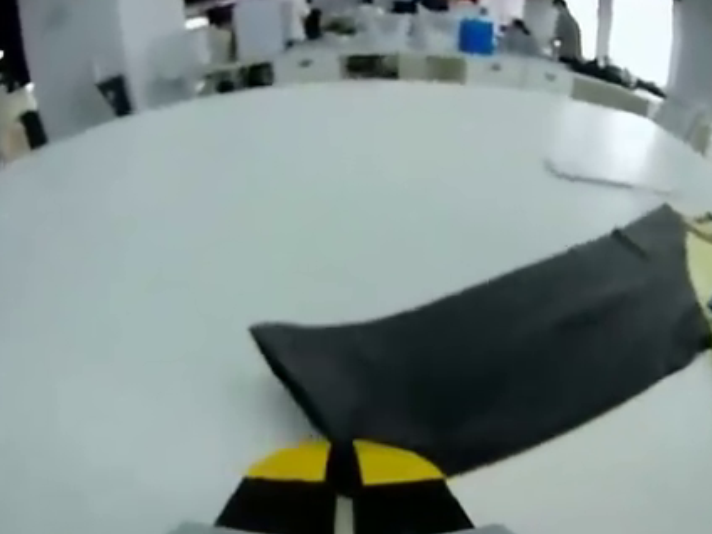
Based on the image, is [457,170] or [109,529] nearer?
[109,529]

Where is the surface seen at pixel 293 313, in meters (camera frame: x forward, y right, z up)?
(0.206, -0.037, -0.027)

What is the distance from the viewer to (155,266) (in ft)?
0.820

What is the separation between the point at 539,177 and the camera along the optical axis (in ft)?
1.178

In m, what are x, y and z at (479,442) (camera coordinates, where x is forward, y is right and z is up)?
(0.130, 0.053, -0.072)

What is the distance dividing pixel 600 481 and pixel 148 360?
24.8 cm

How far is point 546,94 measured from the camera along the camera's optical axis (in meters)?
0.809

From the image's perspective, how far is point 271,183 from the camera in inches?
13.75

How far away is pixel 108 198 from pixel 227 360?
1.123 ft

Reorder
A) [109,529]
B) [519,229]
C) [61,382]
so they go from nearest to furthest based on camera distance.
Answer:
[109,529]
[61,382]
[519,229]

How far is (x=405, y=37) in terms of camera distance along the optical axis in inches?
74.24

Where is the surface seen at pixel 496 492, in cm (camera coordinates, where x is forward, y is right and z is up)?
(11.9, 6.0, -9.2)

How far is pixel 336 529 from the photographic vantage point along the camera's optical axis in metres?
0.110

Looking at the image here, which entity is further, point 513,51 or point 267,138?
point 513,51

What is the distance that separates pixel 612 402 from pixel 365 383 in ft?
0.438

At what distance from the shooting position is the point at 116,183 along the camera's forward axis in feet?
1.345

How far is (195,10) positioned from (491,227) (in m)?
6.622

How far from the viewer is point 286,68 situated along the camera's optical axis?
6.247 feet

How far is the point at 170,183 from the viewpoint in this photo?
0.379 metres

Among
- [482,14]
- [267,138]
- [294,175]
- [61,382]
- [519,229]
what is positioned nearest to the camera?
[61,382]

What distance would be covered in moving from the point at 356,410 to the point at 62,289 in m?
0.277

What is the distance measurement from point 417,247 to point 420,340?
0.104 metres
